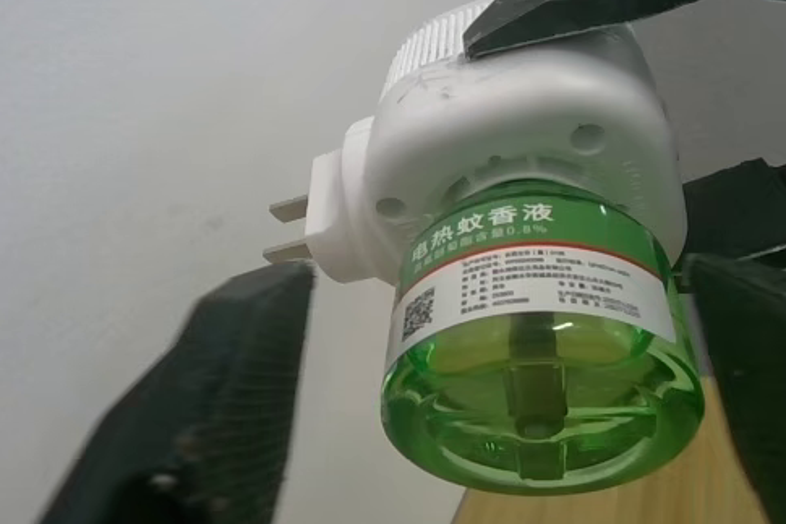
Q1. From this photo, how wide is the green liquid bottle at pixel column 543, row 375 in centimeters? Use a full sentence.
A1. The true width of the green liquid bottle at pixel column 543, row 375 is 3.9 centimeters.

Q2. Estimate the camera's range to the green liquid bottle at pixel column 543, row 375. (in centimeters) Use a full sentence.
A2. The green liquid bottle at pixel column 543, row 375 lies at roughly 8.0 centimeters from the camera.

